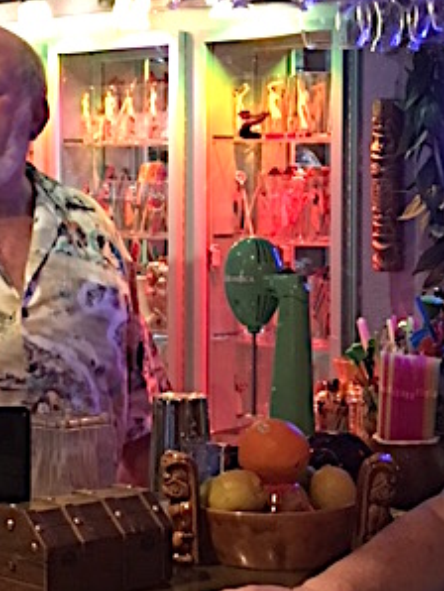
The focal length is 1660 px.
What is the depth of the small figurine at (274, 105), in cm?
702.3
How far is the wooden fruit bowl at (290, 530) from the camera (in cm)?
259.8
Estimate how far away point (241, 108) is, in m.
7.14
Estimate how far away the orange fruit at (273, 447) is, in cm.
265.0
